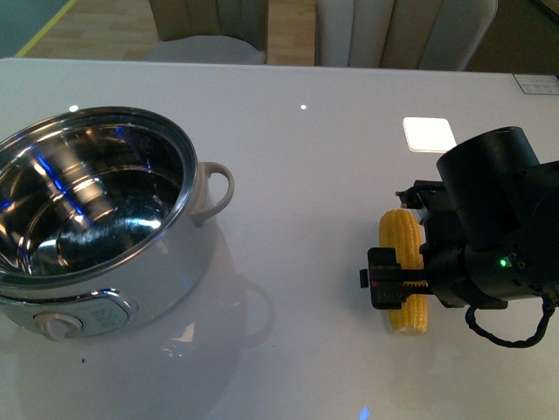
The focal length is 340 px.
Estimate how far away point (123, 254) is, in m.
0.308
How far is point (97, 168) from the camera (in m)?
0.429
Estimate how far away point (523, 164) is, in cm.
23.2
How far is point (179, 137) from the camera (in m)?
0.403
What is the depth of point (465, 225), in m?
0.256
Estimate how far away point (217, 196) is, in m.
0.362
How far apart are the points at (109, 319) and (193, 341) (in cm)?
20.9
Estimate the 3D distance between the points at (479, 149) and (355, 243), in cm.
26.1
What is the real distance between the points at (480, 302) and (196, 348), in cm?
39.0
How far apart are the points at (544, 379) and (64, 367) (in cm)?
52.1
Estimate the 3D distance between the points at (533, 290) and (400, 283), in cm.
12.1
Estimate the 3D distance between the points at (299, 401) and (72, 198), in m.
0.363
